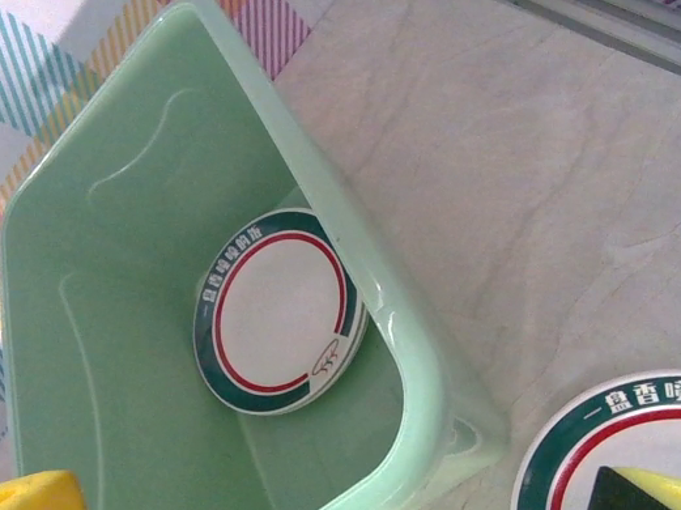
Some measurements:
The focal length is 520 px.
Facing the same way as the lens, would the plastic bin at column 217, row 504 be off to your right or left? -> left
Is the strip of image to the left of the plastic bin at column 217, row 504 narrower than the strip to its right? -> yes
